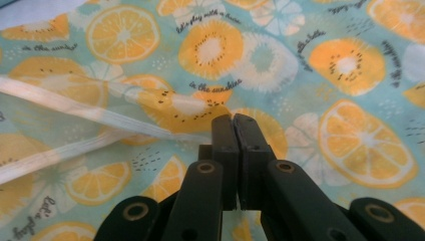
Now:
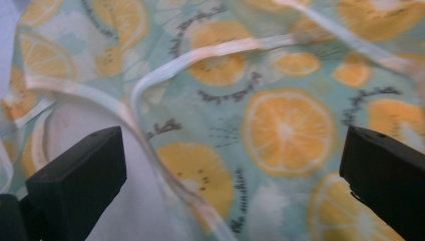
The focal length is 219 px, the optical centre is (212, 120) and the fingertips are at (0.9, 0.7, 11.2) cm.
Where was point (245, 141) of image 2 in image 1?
out of view
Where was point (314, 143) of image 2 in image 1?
out of view
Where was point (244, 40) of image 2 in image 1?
[26, 159]
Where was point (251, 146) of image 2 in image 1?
out of view
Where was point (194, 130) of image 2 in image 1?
out of view
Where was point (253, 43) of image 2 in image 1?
[38, 162]
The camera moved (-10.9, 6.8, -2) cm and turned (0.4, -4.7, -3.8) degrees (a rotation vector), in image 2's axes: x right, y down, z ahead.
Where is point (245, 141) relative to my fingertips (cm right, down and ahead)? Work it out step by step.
Same point in image 1: out of view, so can't triangulate
Depth: about 11.9 cm
Right of the camera = (x - centre x) * depth / focal length = (245 - 212) * 11.9 / 219 = 1.8 cm
Down from the camera = (y - centre y) * depth / focal length = (141 - 120) * 11.9 / 219 = 1.1 cm
Offset = (right, down, depth) - fingertips = (1.8, 1.1, 11.9) - (0.9, 0.7, 11.2) = (0.9, 0.4, 0.7) cm
Would closing now pinch that exact spot? yes
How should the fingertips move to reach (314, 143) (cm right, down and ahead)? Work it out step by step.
Same point in image 1: out of view, so can't triangulate
Depth: about 11.8 cm
Right of the camera = (x - centre x) * depth / focal length = (314 - 212) * 11.8 / 219 = 5.5 cm
Down from the camera = (y - centre y) * depth / focal length = (143 - 120) * 11.8 / 219 = 1.2 cm
Offset = (right, down, depth) - fingertips = (5.5, 1.2, 11.8) - (0.9, 0.7, 11.2) = (4.6, 0.5, 0.6) cm
Would closing now pinch that exact spot? maybe
